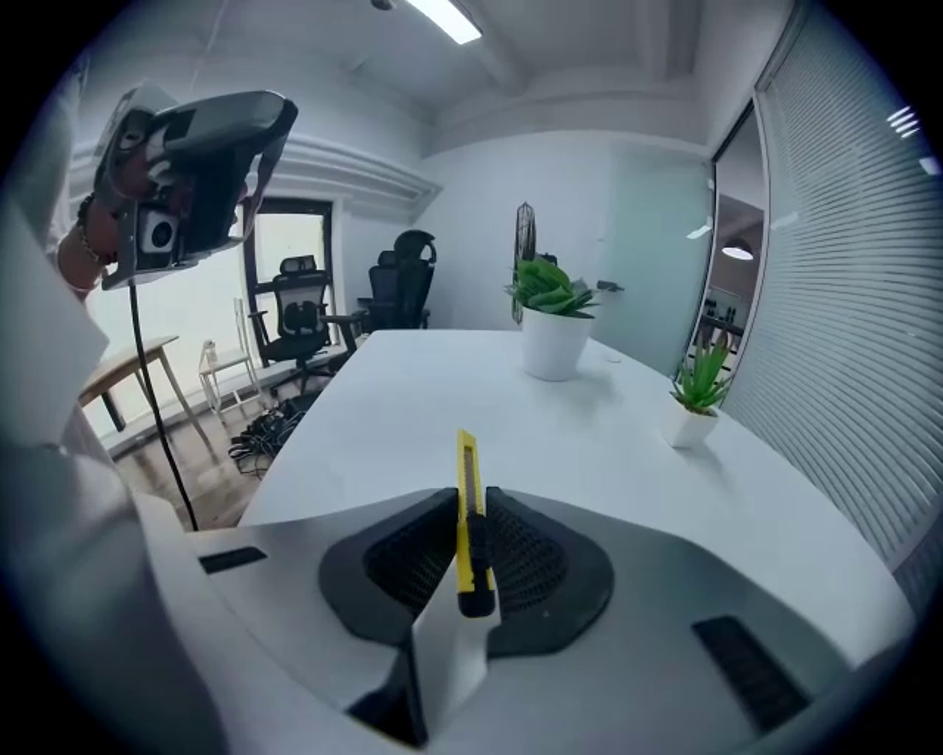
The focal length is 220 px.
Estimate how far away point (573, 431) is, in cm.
22.6
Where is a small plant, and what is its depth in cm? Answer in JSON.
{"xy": [541, 286], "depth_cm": 27.4}
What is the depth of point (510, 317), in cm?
232.5
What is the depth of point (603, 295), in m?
1.746
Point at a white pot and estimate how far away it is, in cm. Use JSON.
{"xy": [554, 339], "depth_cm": 28.6}
